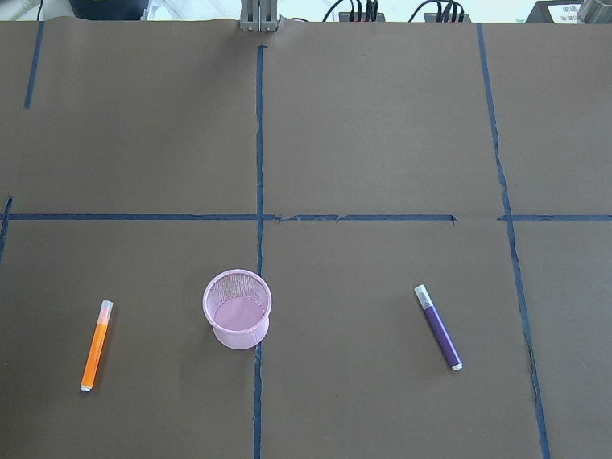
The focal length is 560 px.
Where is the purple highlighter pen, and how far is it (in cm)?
(437, 327), 82.7 cm
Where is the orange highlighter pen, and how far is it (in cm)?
(93, 361), 80.4 cm
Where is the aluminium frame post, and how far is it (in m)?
(258, 13), 0.996 m
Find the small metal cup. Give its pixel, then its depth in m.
(595, 9), 1.075 m
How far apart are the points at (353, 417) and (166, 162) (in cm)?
50.6
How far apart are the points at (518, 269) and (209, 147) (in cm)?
53.2
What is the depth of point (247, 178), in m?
0.927
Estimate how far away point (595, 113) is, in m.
0.977
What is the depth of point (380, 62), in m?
1.016
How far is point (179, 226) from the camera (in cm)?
89.3
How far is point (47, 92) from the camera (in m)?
0.974
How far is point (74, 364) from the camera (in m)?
0.814
